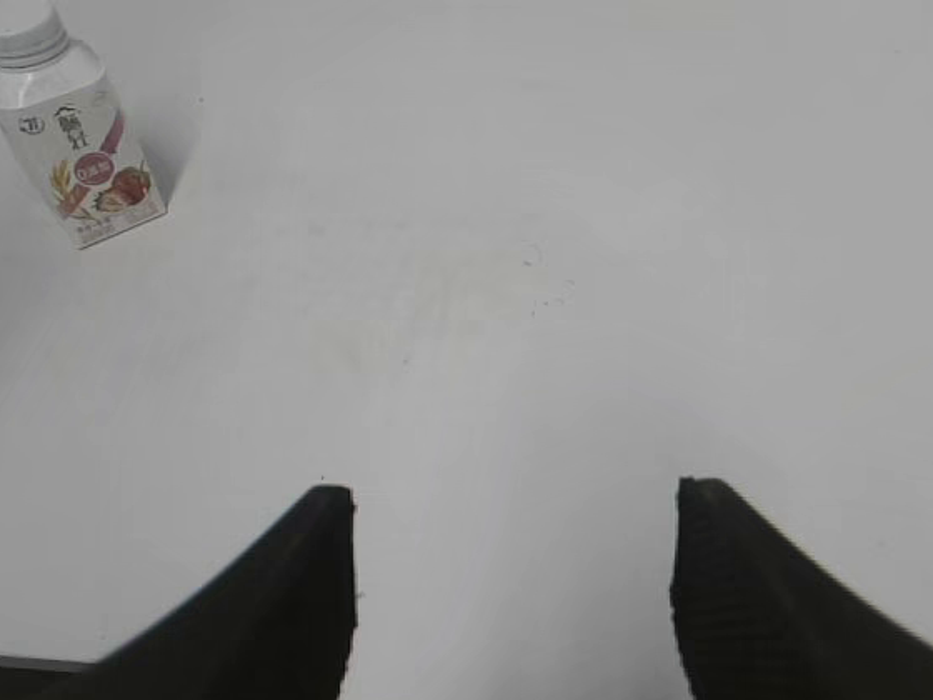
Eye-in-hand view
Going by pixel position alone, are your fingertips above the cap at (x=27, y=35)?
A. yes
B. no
B
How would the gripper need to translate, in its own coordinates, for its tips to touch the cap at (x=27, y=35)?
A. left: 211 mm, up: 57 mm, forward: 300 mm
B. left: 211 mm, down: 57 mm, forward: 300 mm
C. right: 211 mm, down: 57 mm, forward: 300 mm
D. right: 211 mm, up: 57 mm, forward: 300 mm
A
